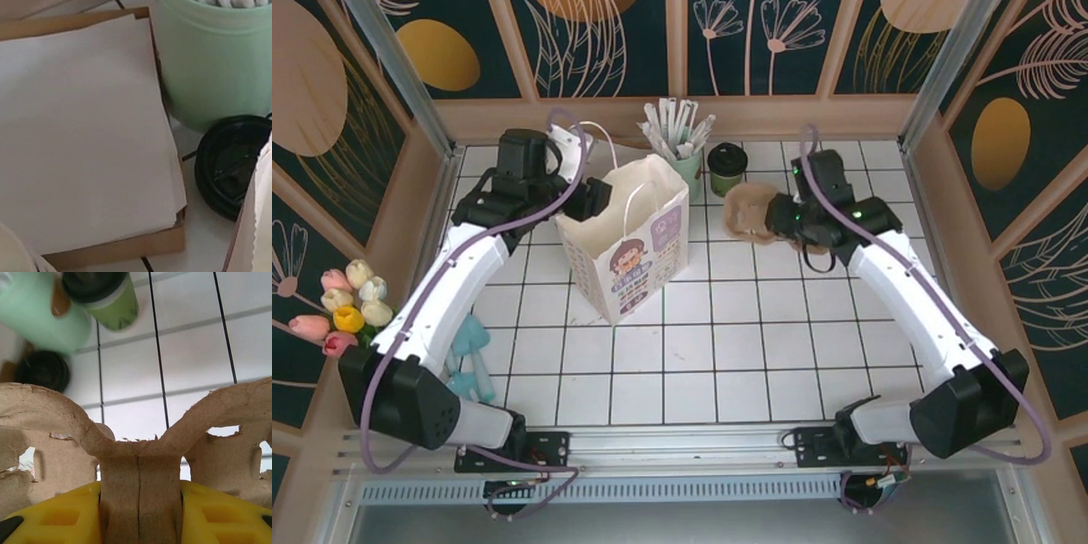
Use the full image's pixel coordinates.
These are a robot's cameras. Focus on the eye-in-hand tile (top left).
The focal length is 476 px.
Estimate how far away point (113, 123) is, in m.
0.377
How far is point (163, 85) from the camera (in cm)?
41.3
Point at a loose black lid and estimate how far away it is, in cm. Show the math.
Position in the image: (232, 161)
Edges: (208, 203), (244, 116)
Apparent size = sqrt((244 - 208)**2 + (203 - 116)**2) = 94 px
Real size ~ 7.8 cm
Depth = focal length * real size / apparent size = 476 * 7.8 / 94 = 39.5 cm
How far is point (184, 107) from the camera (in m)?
0.403
